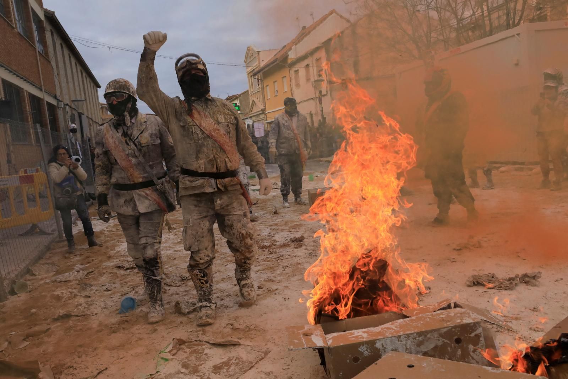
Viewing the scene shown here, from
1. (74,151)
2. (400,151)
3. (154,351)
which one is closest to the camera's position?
(154,351)

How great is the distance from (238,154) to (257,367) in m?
1.99

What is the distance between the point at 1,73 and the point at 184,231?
10990 mm

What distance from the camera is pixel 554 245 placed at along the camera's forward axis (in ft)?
14.7

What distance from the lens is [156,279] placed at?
388 cm

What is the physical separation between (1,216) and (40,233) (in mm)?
2227

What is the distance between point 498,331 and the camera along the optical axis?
2.89 m

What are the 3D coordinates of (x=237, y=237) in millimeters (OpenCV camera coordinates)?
(-443, 460, 3773)

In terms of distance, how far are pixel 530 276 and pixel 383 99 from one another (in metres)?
5.15

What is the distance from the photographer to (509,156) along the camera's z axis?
9.89 metres

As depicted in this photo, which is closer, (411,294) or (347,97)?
(411,294)

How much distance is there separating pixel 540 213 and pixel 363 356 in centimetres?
494

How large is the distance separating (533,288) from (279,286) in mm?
2419

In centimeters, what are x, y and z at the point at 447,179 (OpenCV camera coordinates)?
(235, -15, 567)

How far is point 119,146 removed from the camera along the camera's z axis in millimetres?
3863

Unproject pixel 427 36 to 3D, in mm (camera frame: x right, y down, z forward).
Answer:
(4126, -4392, 11359)

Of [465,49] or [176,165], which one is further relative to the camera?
[465,49]

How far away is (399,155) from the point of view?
4902 millimetres

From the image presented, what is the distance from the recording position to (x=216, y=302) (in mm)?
3994

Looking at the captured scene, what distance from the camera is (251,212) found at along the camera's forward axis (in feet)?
27.7

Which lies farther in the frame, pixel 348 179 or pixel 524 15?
pixel 524 15

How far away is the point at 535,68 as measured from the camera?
8.31 m

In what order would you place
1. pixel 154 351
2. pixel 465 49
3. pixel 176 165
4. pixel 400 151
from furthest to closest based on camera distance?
pixel 465 49
pixel 400 151
pixel 176 165
pixel 154 351
